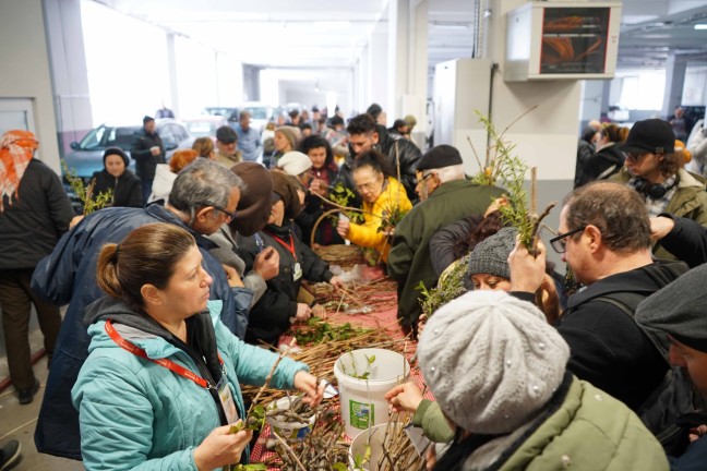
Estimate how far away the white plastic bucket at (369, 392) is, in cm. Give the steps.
Edges: (353, 350), (353, 439)
Real span ~ 26.7 cm
Apparent span = 439 - 350 = 89 px
Focal length ~ 540 px
Distance = focal length * real span / apparent span = 540 * 26.7 / 89 = 162.0 cm
